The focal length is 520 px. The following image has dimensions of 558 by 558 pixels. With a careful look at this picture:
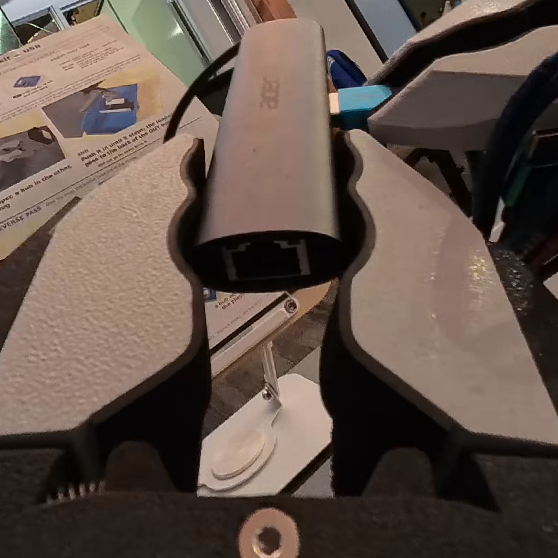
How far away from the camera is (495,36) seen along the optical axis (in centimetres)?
12.8

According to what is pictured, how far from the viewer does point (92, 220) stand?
0.096 m

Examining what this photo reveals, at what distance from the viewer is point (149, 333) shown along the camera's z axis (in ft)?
0.254

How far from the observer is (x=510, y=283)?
3.40 inches

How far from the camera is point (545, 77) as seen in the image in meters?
0.093

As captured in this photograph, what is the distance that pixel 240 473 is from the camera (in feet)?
1.846

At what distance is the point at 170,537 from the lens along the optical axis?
0.182ft

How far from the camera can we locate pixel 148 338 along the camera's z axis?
77 millimetres
